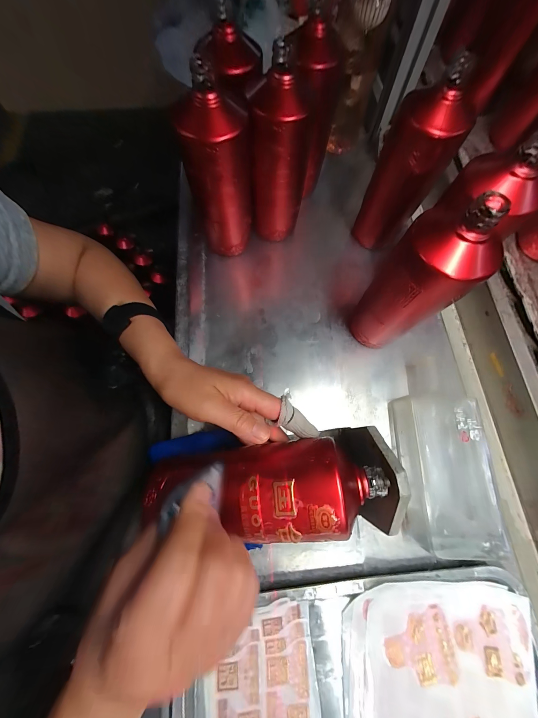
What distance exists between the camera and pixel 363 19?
1.227 feet

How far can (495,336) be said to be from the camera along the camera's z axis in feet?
1.205

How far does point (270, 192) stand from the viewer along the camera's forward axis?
1.191 ft

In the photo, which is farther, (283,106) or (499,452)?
(499,452)

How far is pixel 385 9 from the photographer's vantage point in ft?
1.251

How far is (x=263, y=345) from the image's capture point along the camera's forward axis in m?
0.376

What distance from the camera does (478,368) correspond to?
38.3cm

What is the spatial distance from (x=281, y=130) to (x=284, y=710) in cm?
60.5

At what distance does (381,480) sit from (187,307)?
0.332 m

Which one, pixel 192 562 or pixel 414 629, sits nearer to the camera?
pixel 192 562

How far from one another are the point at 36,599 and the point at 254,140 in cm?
47.0

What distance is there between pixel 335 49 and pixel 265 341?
35.3 cm

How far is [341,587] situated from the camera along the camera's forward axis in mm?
275

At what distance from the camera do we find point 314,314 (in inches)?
15.39

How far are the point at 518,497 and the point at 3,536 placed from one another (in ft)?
1.845

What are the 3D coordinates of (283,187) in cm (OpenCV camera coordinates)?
(2.0, -23.5, 34.5)

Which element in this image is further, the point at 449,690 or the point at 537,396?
the point at 537,396

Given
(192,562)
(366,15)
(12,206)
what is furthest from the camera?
(366,15)

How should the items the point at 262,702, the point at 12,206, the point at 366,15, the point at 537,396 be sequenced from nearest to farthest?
the point at 12,206 < the point at 262,702 < the point at 537,396 < the point at 366,15

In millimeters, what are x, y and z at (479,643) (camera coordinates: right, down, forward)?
(228, 308, 272)

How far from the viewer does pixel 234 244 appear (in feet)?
1.296

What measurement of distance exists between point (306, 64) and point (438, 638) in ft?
2.161

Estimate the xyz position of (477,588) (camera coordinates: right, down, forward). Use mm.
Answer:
(236, 260, 285)
